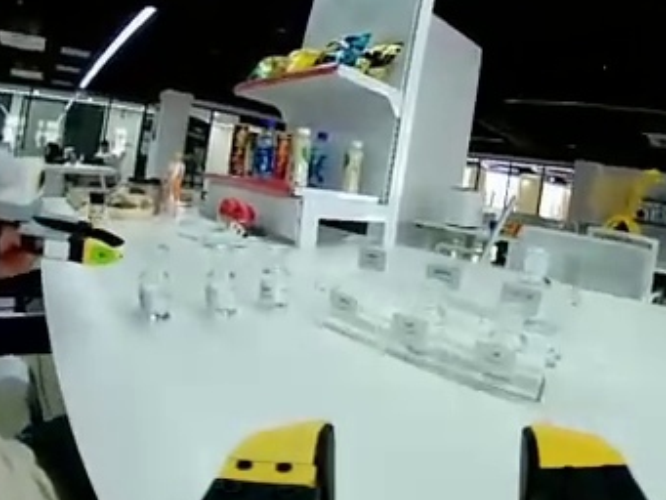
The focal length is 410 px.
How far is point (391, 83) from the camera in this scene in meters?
1.322

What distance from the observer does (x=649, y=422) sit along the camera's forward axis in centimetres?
30.5

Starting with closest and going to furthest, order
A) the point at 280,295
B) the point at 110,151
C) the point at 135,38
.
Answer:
the point at 280,295, the point at 135,38, the point at 110,151

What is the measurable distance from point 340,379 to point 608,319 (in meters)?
0.631

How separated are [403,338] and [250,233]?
834mm

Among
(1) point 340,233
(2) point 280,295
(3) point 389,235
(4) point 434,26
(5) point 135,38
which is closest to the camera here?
(2) point 280,295

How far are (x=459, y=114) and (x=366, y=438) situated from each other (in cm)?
373.6

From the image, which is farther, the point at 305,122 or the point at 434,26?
the point at 434,26

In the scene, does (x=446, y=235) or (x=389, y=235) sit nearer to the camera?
(x=389, y=235)

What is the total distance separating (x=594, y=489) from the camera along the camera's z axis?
0.207 ft

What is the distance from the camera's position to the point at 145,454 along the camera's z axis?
0.813 feet

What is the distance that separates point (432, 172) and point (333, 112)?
7.069 feet

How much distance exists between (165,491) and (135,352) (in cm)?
21.3

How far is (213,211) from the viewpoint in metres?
1.476

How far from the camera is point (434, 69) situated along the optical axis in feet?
10.663

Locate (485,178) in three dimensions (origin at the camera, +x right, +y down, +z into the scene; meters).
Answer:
(2.045, -0.972, 5.255)

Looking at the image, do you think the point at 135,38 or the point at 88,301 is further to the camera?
the point at 135,38

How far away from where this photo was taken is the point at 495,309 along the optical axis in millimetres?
443

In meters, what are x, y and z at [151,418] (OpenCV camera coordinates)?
(-0.154, 0.134, 0.292)

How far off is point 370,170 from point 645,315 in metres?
0.969

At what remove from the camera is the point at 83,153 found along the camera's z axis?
17.558ft

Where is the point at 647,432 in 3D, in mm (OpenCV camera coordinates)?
(294, 190, 288)

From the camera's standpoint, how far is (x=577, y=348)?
0.540m
